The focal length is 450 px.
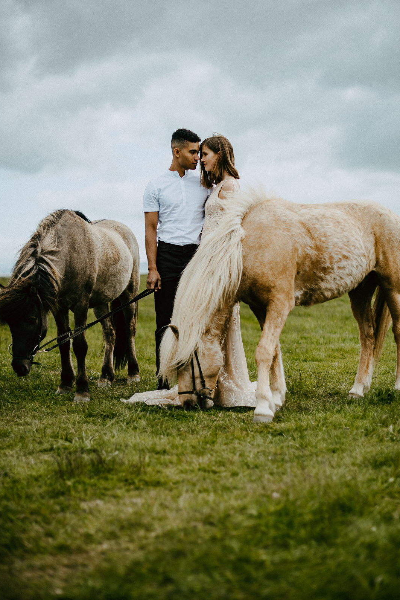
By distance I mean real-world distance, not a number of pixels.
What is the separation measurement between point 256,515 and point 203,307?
6.88 feet

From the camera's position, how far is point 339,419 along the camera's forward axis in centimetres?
387

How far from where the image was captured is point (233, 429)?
12.3ft

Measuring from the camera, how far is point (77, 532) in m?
2.12

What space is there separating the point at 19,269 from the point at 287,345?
541 centimetres

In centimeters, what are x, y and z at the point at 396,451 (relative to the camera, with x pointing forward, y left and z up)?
(301, -129, -99)

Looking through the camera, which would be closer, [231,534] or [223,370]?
[231,534]

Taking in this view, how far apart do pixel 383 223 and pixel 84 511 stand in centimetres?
401

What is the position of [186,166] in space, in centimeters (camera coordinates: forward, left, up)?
(505, 16, 149)

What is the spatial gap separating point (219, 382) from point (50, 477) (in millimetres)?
2364

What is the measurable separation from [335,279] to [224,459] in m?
2.24

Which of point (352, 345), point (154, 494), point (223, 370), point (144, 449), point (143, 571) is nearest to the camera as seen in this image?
point (143, 571)

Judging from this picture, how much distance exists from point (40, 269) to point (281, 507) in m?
3.39

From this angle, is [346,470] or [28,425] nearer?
[346,470]

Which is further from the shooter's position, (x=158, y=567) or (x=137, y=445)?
(x=137, y=445)

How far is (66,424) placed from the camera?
398 centimetres

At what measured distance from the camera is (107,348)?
21.8 feet

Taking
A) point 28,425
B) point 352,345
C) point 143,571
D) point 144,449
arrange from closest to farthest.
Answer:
point 143,571 < point 144,449 < point 28,425 < point 352,345

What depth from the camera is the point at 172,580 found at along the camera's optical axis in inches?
69.4

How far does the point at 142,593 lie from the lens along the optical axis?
167cm

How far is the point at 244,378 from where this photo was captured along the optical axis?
4.92 metres

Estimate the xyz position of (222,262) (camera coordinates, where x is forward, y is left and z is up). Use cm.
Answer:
(400, -20, 33)

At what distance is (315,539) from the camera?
2.01 metres
